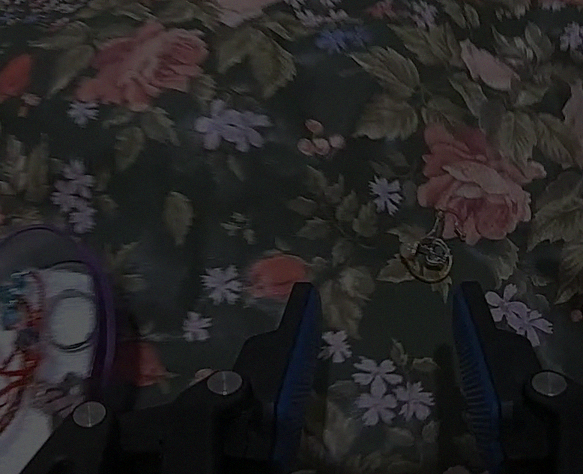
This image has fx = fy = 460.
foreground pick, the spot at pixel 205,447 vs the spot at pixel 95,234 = spot at pixel 205,447
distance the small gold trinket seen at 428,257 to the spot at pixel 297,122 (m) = 0.076
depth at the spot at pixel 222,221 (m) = 0.178
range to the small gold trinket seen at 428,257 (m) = 0.178
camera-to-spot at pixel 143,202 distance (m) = 0.177
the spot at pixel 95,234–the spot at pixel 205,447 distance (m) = 0.130
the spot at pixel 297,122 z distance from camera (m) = 0.184
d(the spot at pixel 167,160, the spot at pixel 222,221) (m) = 0.033
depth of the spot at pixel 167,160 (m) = 0.177
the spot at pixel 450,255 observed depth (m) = 0.178
